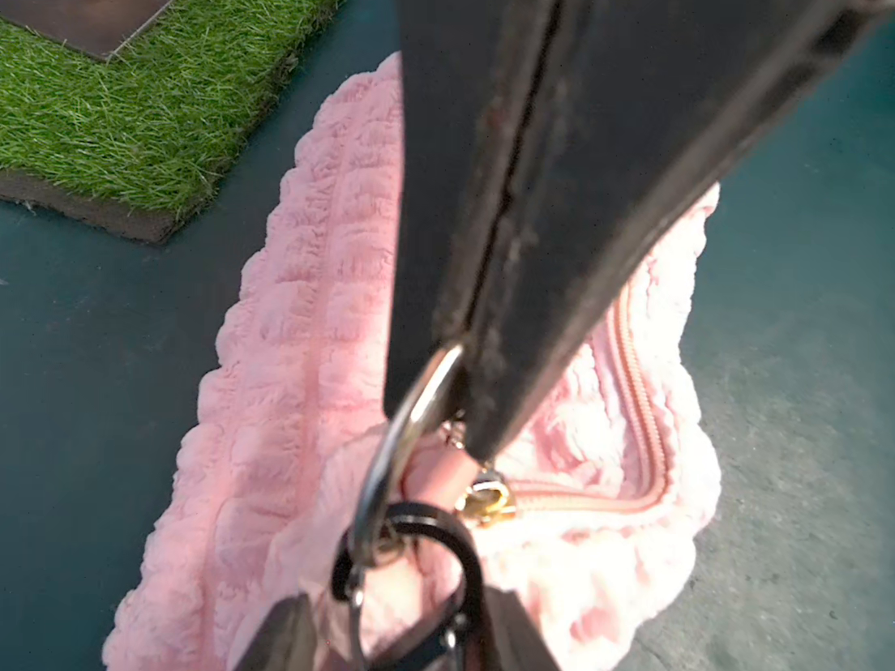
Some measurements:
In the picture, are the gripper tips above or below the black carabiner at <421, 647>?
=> Above.
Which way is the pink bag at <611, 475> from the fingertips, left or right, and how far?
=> Right by 0.047 m.
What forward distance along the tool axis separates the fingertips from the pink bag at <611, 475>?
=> 0.027 m.
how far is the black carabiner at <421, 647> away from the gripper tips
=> 0.023 m.
